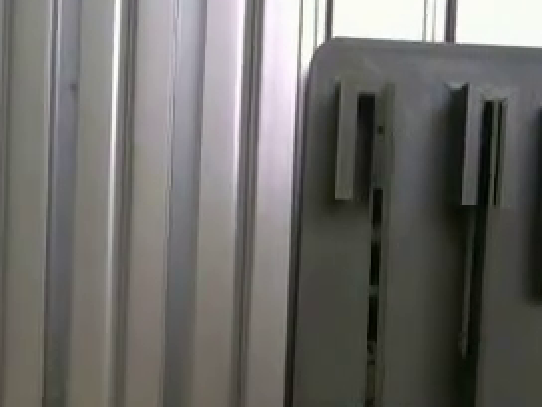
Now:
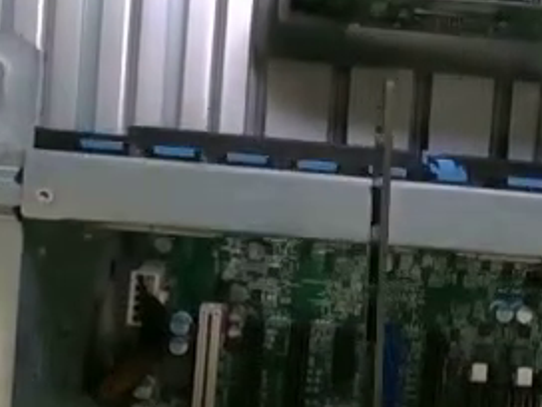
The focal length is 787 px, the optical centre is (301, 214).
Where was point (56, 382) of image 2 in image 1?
out of view
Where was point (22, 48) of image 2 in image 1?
out of view
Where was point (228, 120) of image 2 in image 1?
out of view
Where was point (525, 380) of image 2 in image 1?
out of view
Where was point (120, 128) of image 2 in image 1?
out of view
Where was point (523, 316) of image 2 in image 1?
out of view
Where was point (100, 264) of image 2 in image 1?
out of view
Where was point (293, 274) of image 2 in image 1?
out of view
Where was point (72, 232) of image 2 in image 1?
out of view
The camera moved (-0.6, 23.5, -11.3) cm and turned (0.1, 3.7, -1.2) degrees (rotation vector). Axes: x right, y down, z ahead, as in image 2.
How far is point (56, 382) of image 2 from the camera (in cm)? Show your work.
In image 1: out of view, so can't triangulate
Estimated depth ~ 25.4 cm
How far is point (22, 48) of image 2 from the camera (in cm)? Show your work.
In image 1: out of view, so can't triangulate
Estimated depth ~ 23.2 cm
